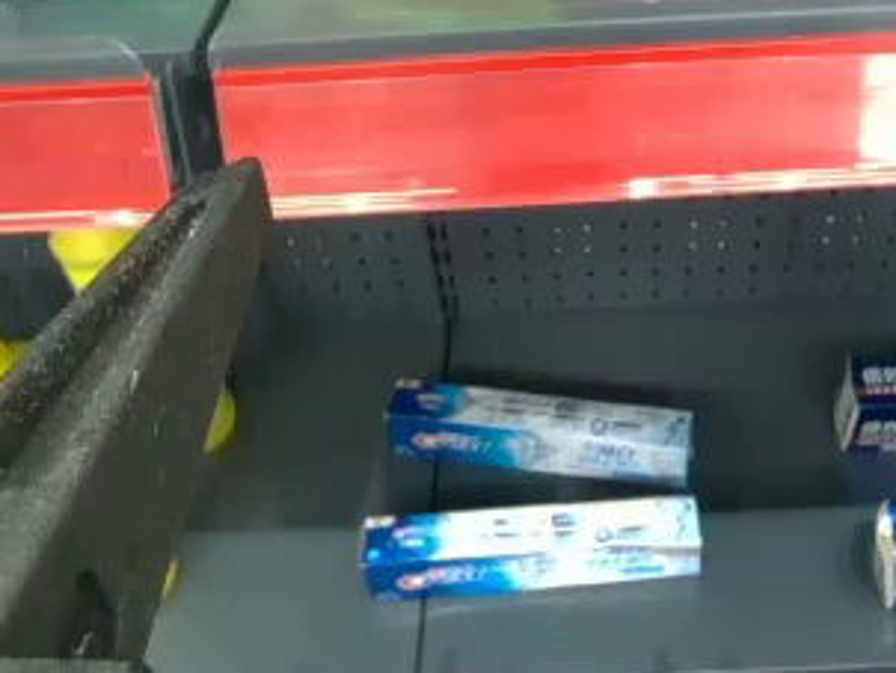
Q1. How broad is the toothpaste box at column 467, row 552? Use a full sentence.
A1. The width of the toothpaste box at column 467, row 552 is 5.1 cm.

